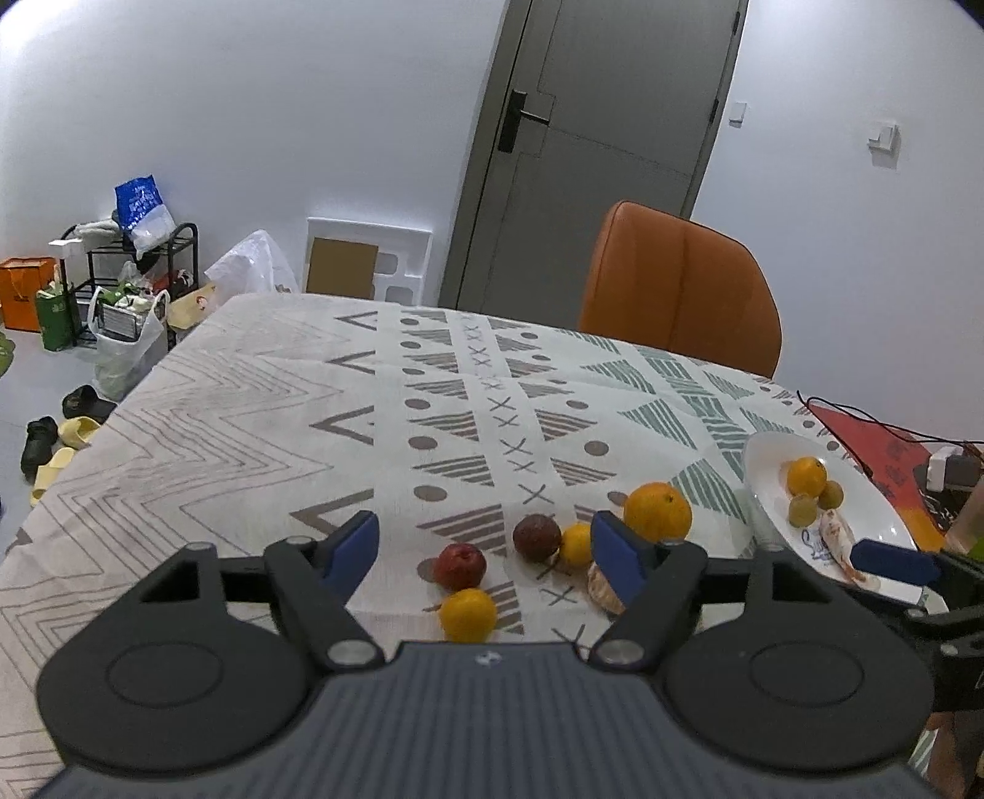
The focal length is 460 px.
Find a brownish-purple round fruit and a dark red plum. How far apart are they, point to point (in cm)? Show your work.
Brownish-purple round fruit: pixel (537, 538), depth ~ 22.6 cm
Dark red plum: pixel (460, 565), depth ~ 20.3 cm
Offset across the image ~ 3.8 cm
Depth offset = 22.6 - 20.3 = 2.3 cm
Distance = sqrt(offset across the image**2 + depth offset**2) = sqrt(3.8**2 + 2.3**2) = 4.4 cm
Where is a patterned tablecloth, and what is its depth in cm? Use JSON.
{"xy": [245, 423], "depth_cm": 26.5}
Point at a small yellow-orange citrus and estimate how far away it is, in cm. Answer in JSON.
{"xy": [468, 614], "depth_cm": 17.9}
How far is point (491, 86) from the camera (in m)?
1.267
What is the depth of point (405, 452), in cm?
27.7
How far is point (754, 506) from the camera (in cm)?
26.2
